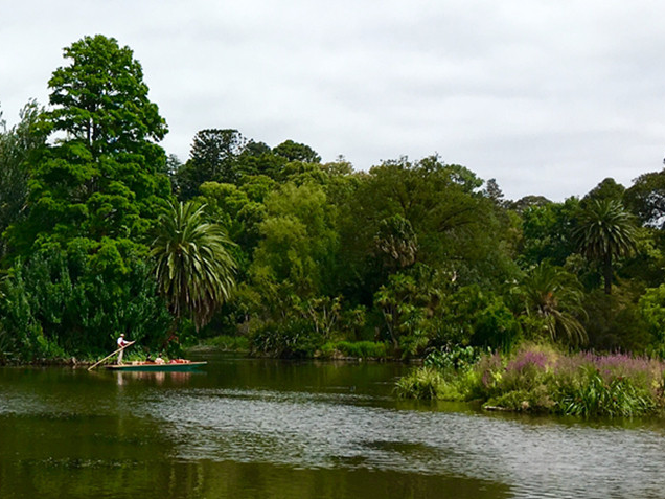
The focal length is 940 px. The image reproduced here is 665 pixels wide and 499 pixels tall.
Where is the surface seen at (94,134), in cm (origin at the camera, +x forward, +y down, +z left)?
(6098, -752, 1556)

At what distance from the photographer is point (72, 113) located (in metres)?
58.3

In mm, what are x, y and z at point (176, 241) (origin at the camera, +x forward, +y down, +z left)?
(59808, -535, 10019)

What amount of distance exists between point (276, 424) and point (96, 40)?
4012cm

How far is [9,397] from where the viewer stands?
3350cm

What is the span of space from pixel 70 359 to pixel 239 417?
32078 mm

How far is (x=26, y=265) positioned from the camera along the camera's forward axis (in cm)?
5999

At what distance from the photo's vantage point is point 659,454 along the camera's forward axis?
2082 cm

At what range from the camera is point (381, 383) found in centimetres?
4479

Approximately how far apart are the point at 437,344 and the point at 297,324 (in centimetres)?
1199

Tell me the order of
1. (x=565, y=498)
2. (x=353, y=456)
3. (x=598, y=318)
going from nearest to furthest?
(x=565, y=498)
(x=353, y=456)
(x=598, y=318)

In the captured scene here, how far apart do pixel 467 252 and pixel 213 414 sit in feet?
170

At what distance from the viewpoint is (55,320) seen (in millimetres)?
56187

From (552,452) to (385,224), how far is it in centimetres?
5422

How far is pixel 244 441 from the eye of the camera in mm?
22380

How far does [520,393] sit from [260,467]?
14.3 metres

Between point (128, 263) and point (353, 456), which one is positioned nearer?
point (353, 456)

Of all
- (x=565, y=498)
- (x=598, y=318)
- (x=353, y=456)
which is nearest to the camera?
(x=565, y=498)

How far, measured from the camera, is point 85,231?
59.0 meters

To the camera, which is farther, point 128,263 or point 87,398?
point 128,263

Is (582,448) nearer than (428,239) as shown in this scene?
Yes

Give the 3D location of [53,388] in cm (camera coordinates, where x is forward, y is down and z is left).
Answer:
(3813, 569, 1141)

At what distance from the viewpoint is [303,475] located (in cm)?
1768
